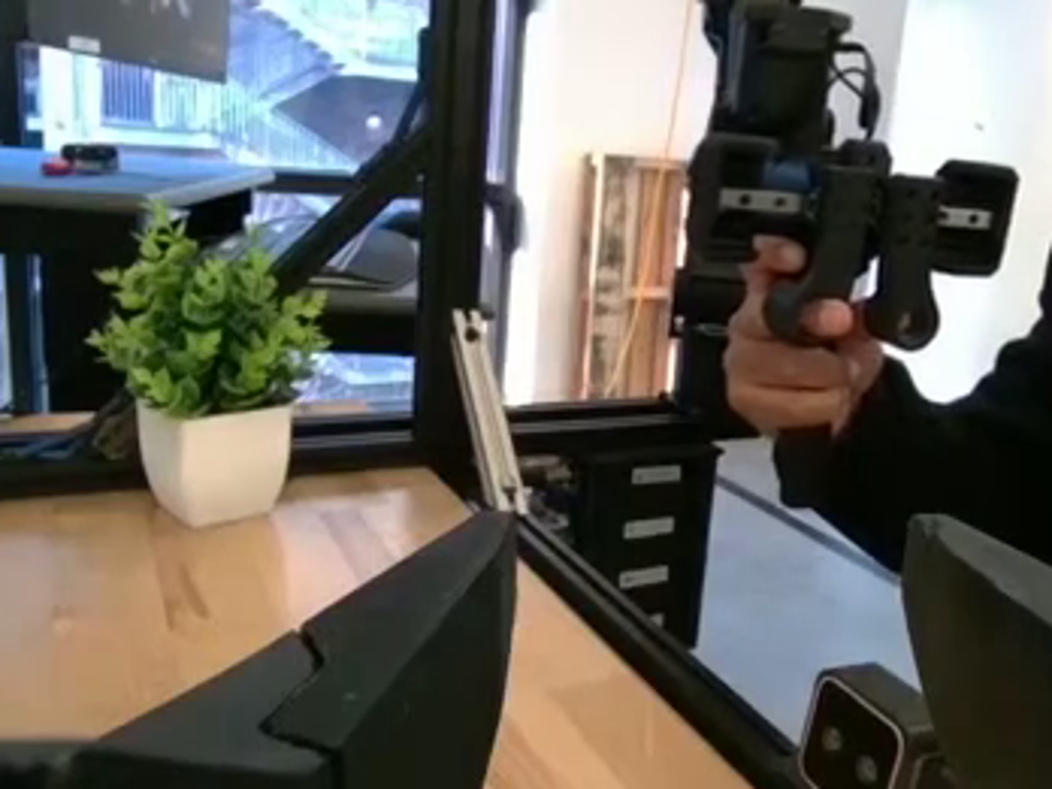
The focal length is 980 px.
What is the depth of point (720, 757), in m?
0.398
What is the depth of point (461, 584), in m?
0.085
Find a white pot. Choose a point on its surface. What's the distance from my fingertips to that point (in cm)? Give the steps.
Where the fingertips would meet: pixel (707, 556), depth: about 11.0 cm
White pot: pixel (222, 454), depth: about 55.2 cm
Ahead = object depth - fingertip depth = 55.2 - 11.0 = 44.2 cm
Right of the fingertips: about -23.3 cm
Down from the fingertips: about 2.0 cm
Straight-line distance = sqrt(ahead^2 + right^2 + down^2) = sqrt(44.2^2 + (-23.3)^2 + 2.0^2) = 50.0 cm
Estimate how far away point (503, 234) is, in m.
3.544
